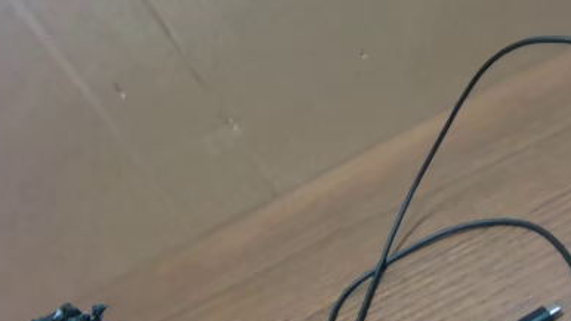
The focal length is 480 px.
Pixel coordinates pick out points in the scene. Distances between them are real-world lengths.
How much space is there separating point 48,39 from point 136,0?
126mm

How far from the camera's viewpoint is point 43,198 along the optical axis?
2.355ft

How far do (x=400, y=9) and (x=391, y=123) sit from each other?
14.4 cm

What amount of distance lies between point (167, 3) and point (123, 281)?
410mm

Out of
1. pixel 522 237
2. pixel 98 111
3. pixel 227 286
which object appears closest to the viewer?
pixel 522 237

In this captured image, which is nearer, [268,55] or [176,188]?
[268,55]

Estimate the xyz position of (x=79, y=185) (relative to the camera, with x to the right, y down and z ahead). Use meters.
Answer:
(-0.286, 0.035, 0.703)

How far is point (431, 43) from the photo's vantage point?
57.5 cm

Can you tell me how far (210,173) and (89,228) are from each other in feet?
0.68

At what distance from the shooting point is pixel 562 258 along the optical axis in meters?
0.31

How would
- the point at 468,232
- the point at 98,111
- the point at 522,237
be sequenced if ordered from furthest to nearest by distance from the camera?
the point at 98,111 > the point at 468,232 > the point at 522,237

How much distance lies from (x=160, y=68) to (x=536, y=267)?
490 millimetres

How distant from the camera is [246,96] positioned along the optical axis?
24.69 inches

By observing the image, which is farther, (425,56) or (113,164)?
(113,164)

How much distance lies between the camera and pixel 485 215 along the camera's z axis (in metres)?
0.39

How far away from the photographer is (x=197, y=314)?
532 mm

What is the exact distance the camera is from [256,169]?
2.186 ft

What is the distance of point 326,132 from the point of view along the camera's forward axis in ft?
2.08

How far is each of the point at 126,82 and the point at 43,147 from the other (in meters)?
0.16

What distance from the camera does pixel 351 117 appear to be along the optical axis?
2.044ft

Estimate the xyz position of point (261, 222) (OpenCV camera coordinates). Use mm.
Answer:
(-30, 81, 639)

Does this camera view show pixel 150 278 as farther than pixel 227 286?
Yes

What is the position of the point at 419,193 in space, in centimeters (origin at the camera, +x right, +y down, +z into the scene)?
(13.7, 3.3, 47.9)
